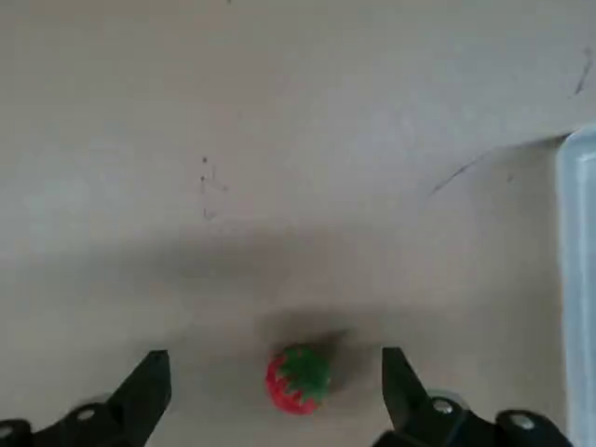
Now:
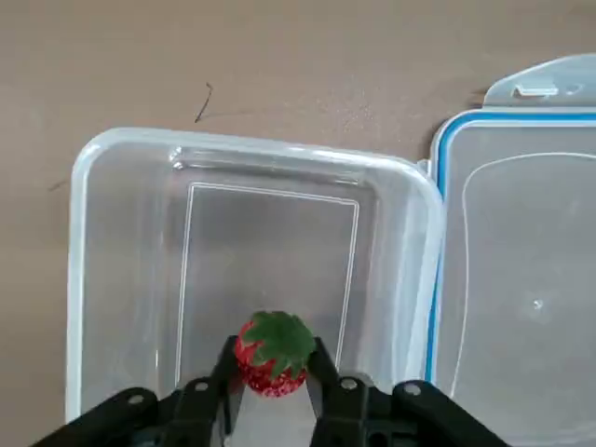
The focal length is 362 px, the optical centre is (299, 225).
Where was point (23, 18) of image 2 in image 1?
[392, 27]
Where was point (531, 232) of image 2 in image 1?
out of view
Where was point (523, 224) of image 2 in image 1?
out of view
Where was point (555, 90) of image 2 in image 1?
out of view
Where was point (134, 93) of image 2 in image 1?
[514, 74]
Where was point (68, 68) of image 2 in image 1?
[441, 64]
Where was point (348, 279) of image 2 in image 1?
out of view
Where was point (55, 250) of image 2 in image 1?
[447, 255]
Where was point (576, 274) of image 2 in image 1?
out of view
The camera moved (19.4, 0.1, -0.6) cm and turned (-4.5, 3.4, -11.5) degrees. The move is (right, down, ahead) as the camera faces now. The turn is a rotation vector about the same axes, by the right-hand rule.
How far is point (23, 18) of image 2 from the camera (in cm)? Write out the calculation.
Match in image 1: (392, 27)
Lens distortion: small
Corrected for the turn = (392, 27) rotated by (4.5, -3.4, 11.5) degrees = (415, 14)
Parallax in x = 415 - 23 = 392 px
Pixels from centre = 415 - 299 = 116 px
Depth = (focal length × move right - pixels from centre × move ahead) / parallax = (362 × 19.4 - 116 × (-0.6)) / 392 = (7022.8 - (-69.6)) / 392 = 7092.4 / 392 = 18.1 cm
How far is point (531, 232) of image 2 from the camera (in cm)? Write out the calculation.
Match in image 1: out of view, so can't triangulate
Depth by eye ≈ 18.6 cm
